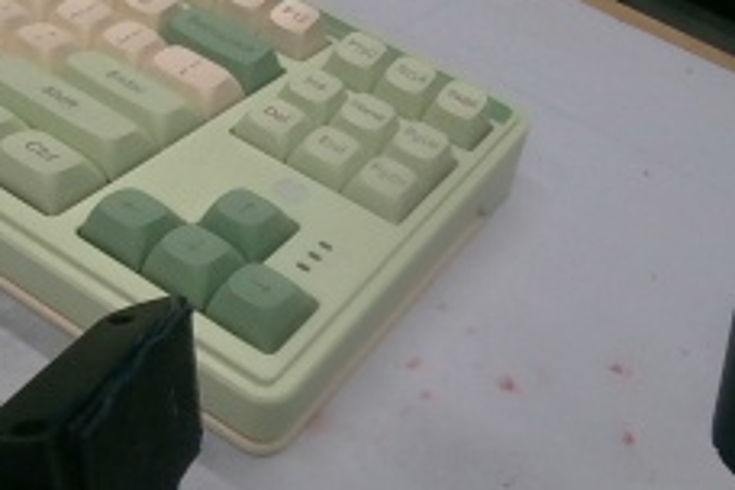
Am I right that the Ctrl key at (40,169) is wider than 9.2 millimeters?
Answer: yep
What's the distance from my viewpoint to the keyboard?
Answer: Looks like 186 millimeters.
In this picture, how far from the camera is the Ctrl key at (40,169)?
Answer: Around 166 millimeters.
